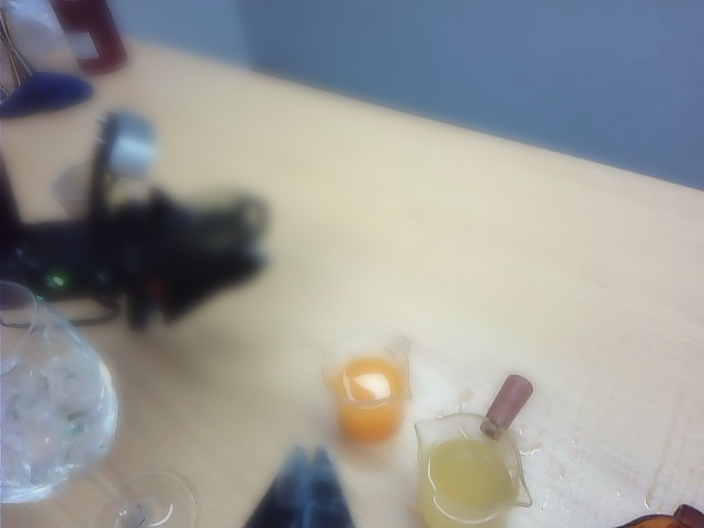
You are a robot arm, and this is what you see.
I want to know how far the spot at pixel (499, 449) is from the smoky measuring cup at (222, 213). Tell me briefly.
Close to 257 millimetres.
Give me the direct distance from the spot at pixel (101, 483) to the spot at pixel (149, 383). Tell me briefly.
About 83 millimetres.
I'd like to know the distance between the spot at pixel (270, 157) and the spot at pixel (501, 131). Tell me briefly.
Roughly 1347 millimetres in a straight line.
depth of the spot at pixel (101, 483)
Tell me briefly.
Roughly 360 millimetres.
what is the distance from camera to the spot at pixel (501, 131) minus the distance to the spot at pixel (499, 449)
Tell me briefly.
About 1485 millimetres further away.
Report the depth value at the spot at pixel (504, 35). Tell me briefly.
The depth is 1588 millimetres.
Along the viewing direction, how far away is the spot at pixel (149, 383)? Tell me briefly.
420 millimetres or so.
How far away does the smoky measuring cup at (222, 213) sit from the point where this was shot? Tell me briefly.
I'd estimate 381 millimetres.
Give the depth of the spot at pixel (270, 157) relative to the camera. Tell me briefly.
Roughly 670 millimetres from the viewpoint.
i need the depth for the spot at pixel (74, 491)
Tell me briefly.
The depth is 357 millimetres.
